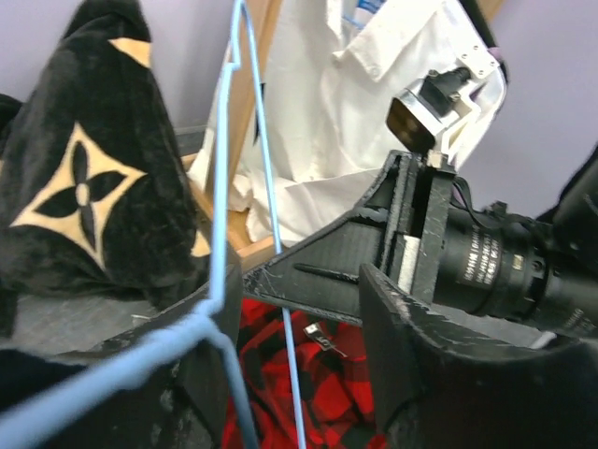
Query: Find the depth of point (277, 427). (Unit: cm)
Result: 34.1 centimeters
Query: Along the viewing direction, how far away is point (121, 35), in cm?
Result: 52.4 centimeters
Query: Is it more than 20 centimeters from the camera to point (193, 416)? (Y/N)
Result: N
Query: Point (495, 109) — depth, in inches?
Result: 14.1 inches
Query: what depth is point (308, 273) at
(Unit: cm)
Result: 20.5 centimeters
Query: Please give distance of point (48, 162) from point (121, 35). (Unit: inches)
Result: 9.0 inches
